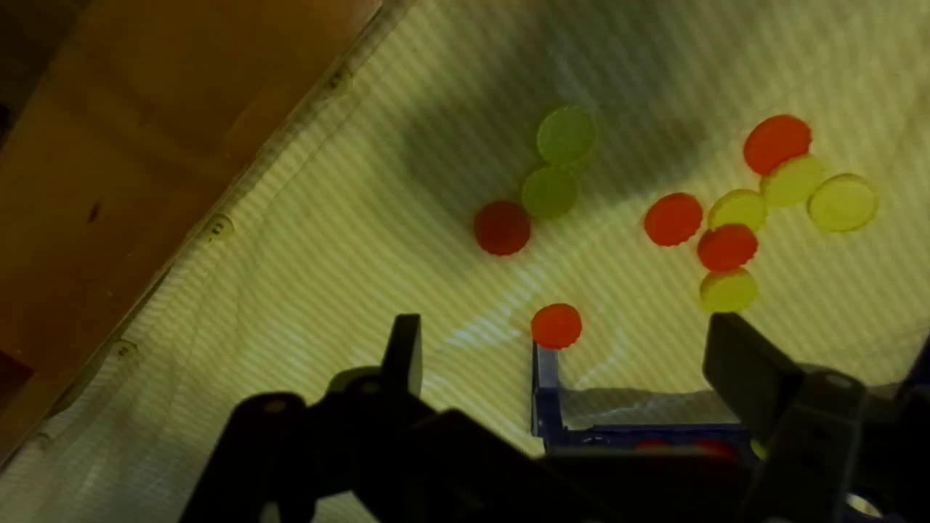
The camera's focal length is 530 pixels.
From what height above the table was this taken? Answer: 10.8 in
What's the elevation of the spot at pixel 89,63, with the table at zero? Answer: 3.7 in
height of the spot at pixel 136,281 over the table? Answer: 3.7 in
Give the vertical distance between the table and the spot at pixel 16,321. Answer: 3.7 in
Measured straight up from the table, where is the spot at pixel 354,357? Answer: 0.0 in
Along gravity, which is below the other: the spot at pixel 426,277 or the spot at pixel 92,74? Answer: the spot at pixel 426,277
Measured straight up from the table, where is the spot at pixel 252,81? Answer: 3.7 in
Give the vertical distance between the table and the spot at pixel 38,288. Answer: 3.7 in
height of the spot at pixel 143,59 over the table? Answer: 3.7 in
